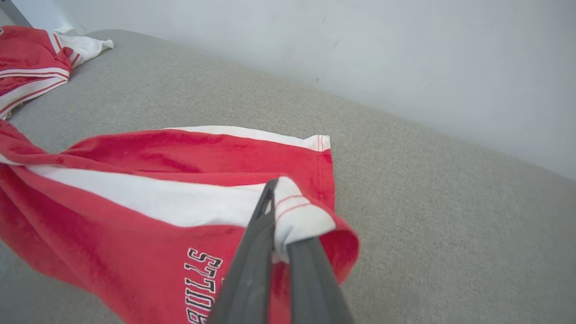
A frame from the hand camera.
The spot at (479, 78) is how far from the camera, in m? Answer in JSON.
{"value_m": 0.373}
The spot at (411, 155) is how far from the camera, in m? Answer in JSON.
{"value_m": 0.270}
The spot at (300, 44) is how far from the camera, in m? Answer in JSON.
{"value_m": 0.483}
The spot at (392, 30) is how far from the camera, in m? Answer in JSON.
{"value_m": 0.385}
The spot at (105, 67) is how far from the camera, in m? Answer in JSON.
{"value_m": 0.376}
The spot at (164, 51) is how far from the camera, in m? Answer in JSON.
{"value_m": 0.405}
